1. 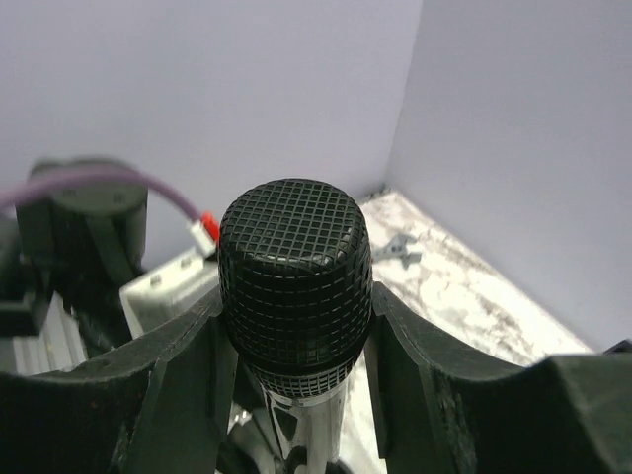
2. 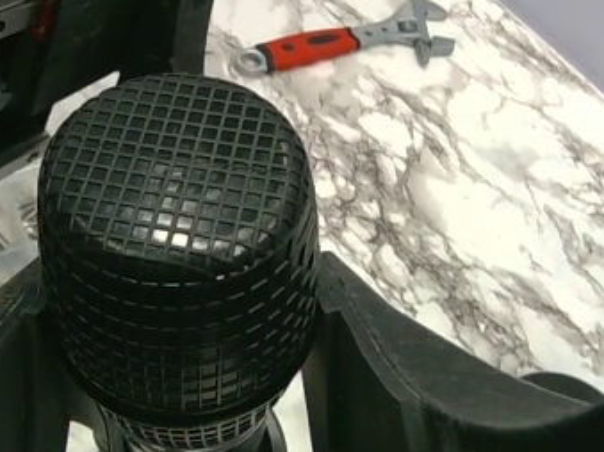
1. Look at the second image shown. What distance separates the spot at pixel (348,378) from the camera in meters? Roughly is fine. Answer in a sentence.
The camera's distance to the spot at pixel (348,378) comes out to 0.09 m.
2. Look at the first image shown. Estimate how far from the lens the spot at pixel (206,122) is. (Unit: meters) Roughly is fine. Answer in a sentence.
The spot at pixel (206,122) sits 0.63 m from the camera.
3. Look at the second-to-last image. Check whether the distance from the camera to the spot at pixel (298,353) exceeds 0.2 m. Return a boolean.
False
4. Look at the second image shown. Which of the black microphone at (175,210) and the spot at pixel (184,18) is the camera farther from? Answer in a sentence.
From the camera's viewpoint, the farther of the black microphone at (175,210) and the spot at pixel (184,18) is the spot at pixel (184,18).
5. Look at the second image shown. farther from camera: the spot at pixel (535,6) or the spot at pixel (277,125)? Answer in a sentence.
Seen from the camera, of the spot at pixel (535,6) and the spot at pixel (277,125) the further one is the spot at pixel (535,6).
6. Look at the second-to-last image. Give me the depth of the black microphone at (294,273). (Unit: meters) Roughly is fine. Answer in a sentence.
The distance between the lens and the black microphone at (294,273) is 0.09 m.
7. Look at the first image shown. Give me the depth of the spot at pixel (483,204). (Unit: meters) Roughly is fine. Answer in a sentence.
The range from the camera to the spot at pixel (483,204) is 0.79 m.
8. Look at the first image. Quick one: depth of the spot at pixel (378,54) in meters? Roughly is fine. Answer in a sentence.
The spot at pixel (378,54) is at a depth of 0.75 m.
